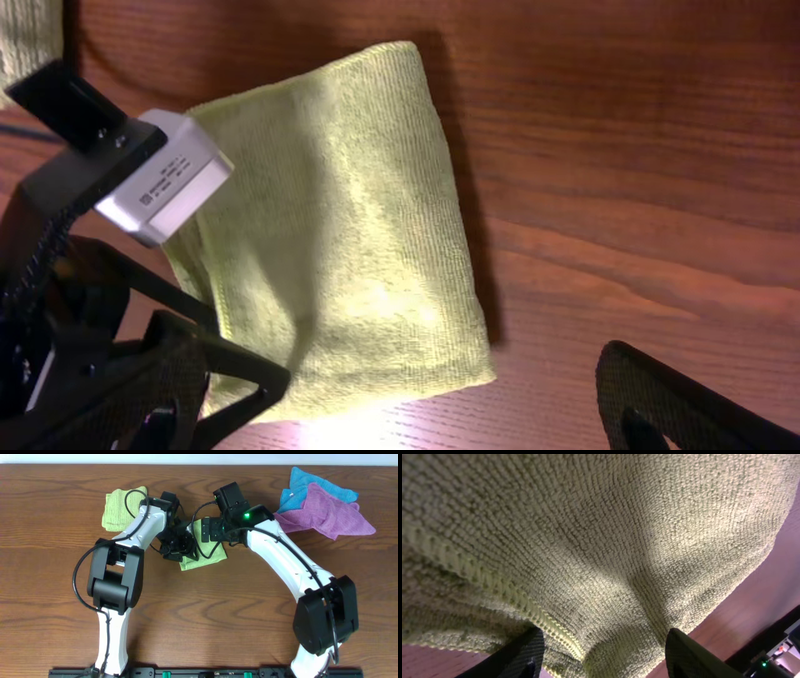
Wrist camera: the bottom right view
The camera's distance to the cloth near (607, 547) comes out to 0.084 metres.
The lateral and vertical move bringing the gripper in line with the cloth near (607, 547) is 0.003 metres right and 0.042 metres up.
